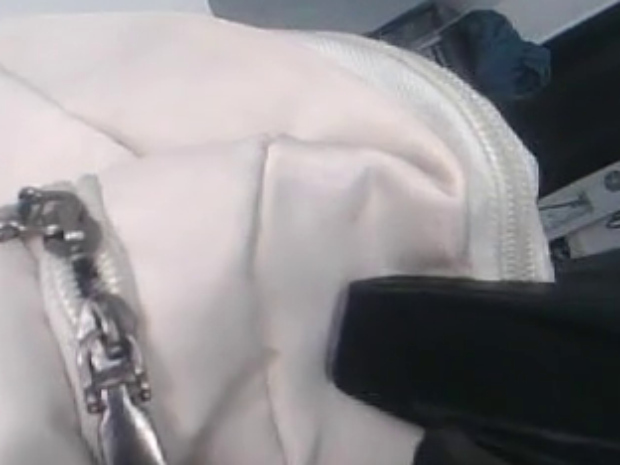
Query: The surface at x=241, y=148: more than 11 inches from the lens or not? Yes or no?
Result: no
Query: How far is the surface at x=144, y=384 from me, looking through this camera?
Result: approx. 5.8 inches
Query: The surface at x=217, y=96 — depth?
Result: approx. 7.3 inches
Query: Is the surface at x=175, y=426 or the surface at x=559, y=132 the nearer one?
Result: the surface at x=175, y=426
